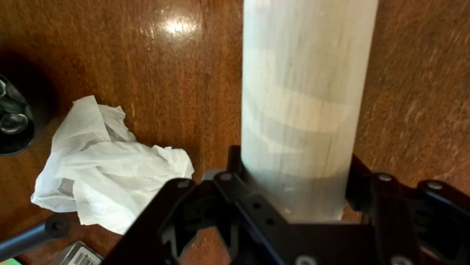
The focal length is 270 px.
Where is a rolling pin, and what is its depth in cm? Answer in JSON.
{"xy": [307, 36], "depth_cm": 10.3}
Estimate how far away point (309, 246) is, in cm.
7.5
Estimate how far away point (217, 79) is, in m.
0.208
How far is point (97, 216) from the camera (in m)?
0.263
